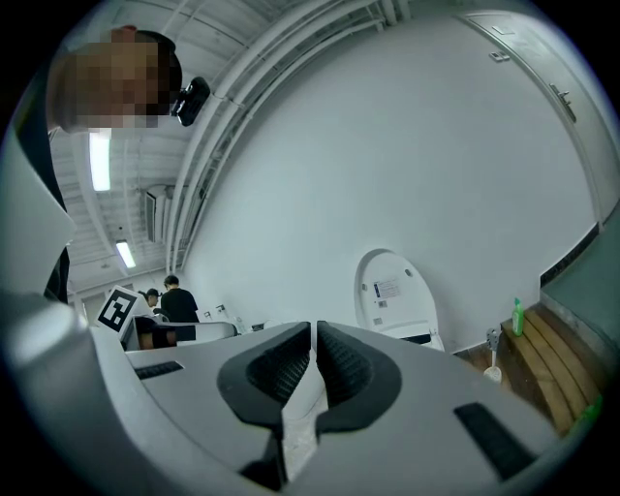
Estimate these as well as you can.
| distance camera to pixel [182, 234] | 2.34 meters |
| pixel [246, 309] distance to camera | 1.80 meters |
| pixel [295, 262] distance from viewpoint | 1.19 meters |
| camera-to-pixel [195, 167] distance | 1.29 meters |
